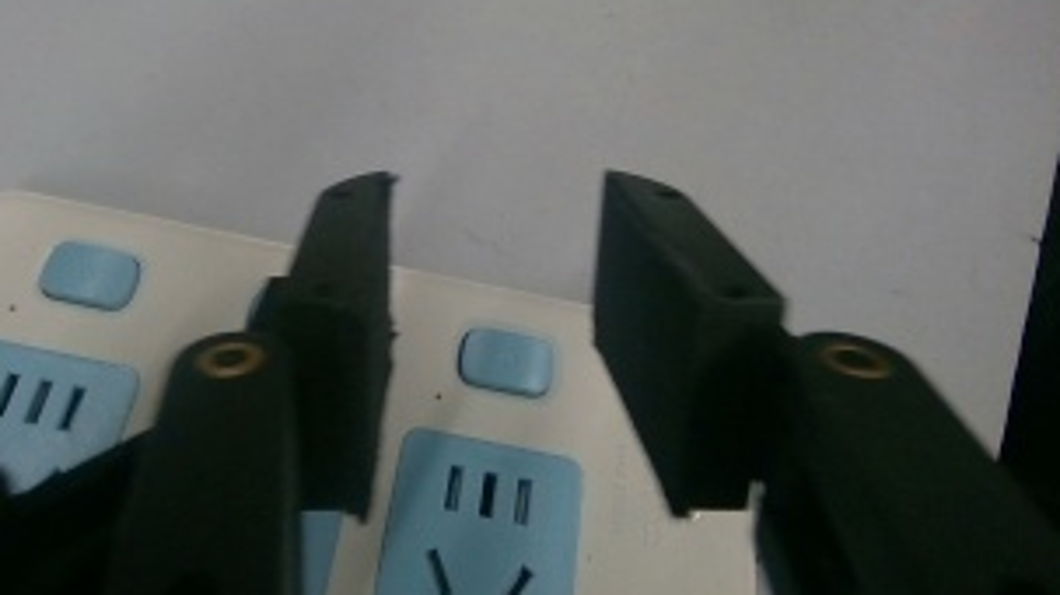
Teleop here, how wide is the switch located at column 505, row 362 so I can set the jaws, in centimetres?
1.1 cm
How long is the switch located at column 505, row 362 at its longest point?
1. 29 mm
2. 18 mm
2.
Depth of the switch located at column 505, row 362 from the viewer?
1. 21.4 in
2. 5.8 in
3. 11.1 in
2.
